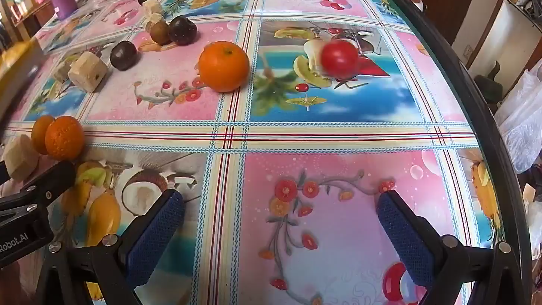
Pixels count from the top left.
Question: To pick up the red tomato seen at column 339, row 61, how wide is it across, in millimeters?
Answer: About 27 millimeters

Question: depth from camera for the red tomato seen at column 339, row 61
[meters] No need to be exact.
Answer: About 0.15 meters

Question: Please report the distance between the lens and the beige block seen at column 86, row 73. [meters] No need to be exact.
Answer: About 0.14 meters

